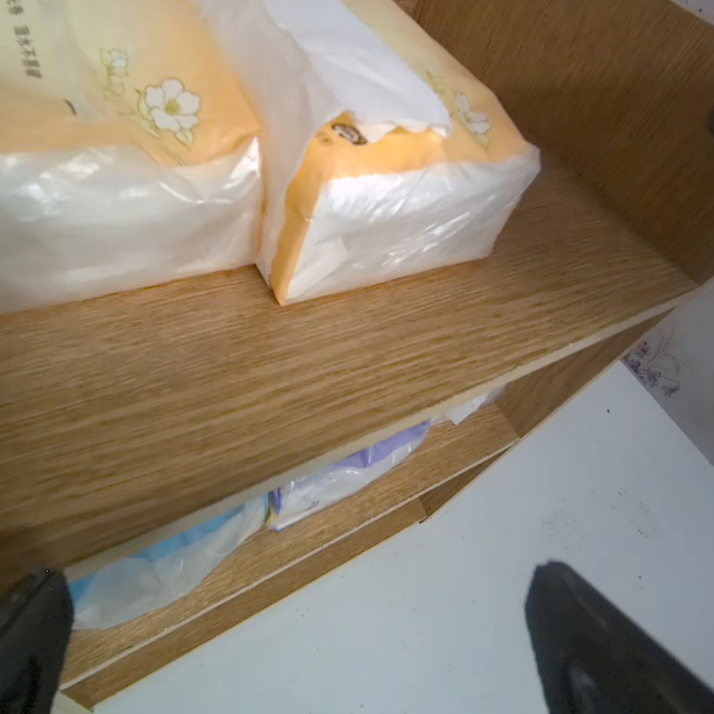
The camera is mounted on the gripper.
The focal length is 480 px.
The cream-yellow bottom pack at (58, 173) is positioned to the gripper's left.
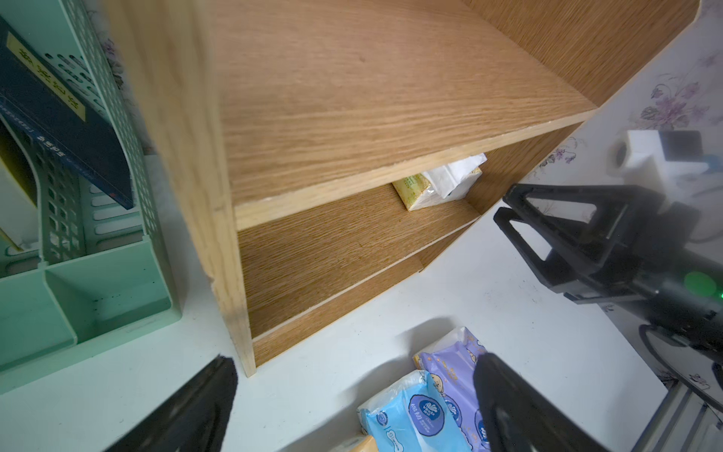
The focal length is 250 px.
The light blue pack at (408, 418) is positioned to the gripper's right.
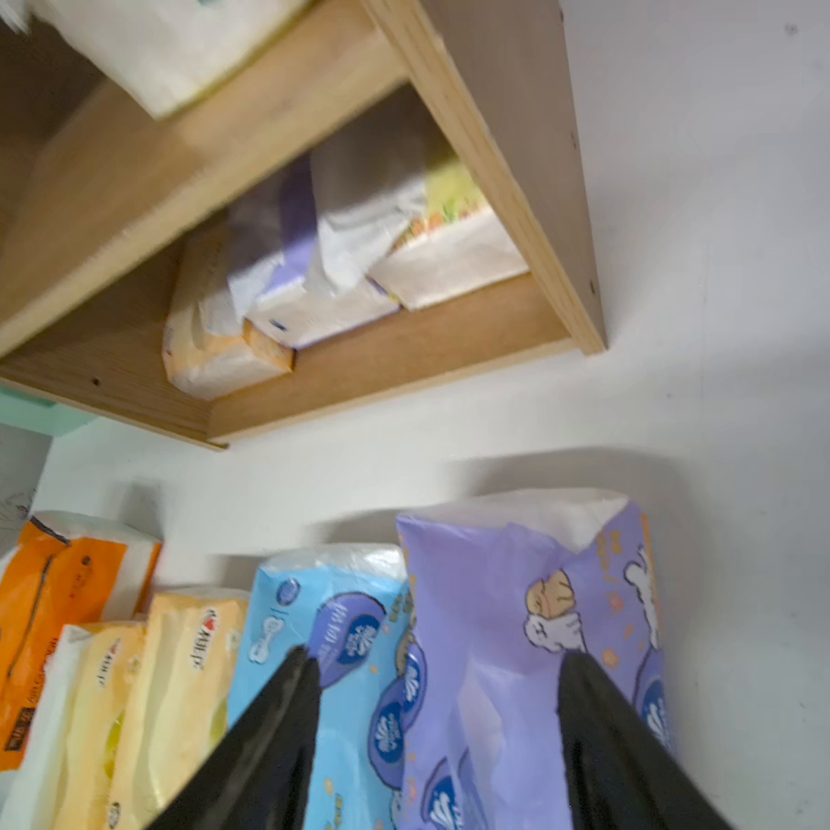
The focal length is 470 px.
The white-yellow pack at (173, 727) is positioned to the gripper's left.
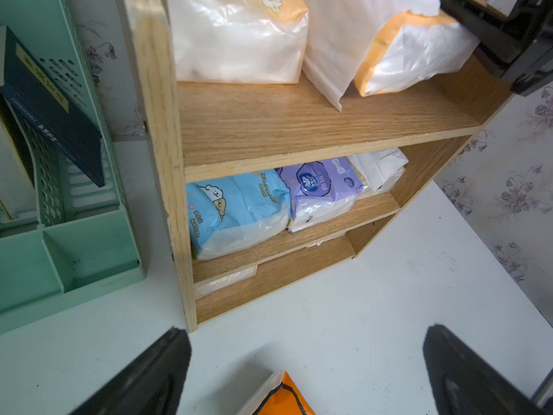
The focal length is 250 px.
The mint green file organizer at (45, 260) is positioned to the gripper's left.
